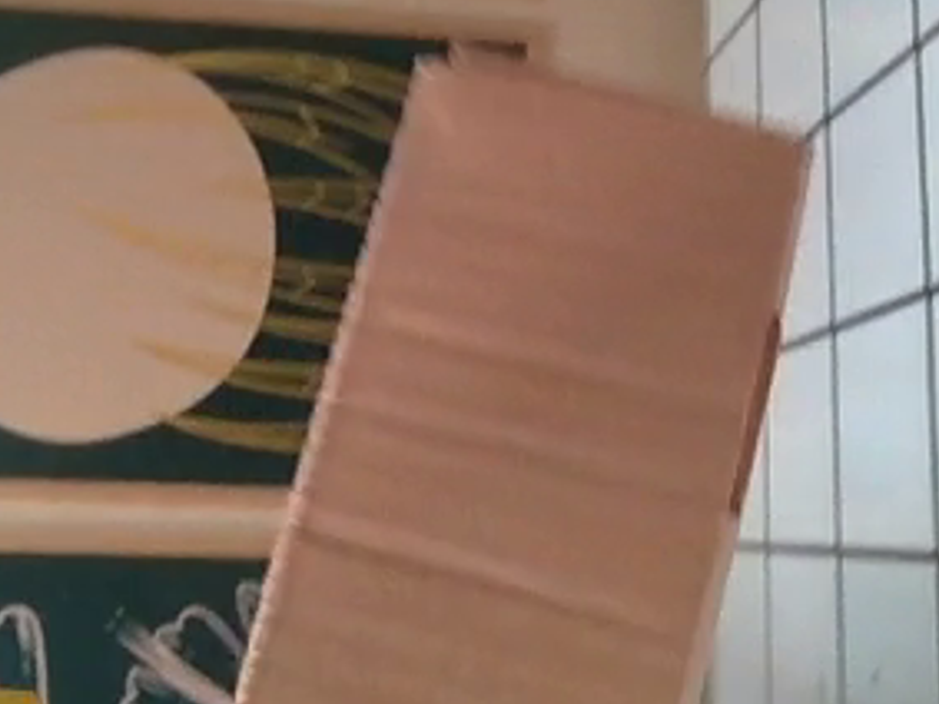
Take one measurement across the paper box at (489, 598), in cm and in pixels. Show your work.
Actual size ≈ 4.1 cm
Opposite edges: (279, 541), (704, 657)
Size in the image = √((704 − 279)² + (657 − 541)²) = 441 px
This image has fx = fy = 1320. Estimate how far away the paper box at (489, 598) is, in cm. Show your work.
Depth = focal length × actual size / size in the image = 1320 × 4.1 / 441 = 12.3 cm
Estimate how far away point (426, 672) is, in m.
0.122
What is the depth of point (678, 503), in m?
0.123
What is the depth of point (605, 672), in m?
0.121
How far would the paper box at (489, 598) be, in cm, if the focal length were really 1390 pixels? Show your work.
Depth = focal length × actual size / size in the image = 1390 × 4.1 / 441 = 12.9 cm
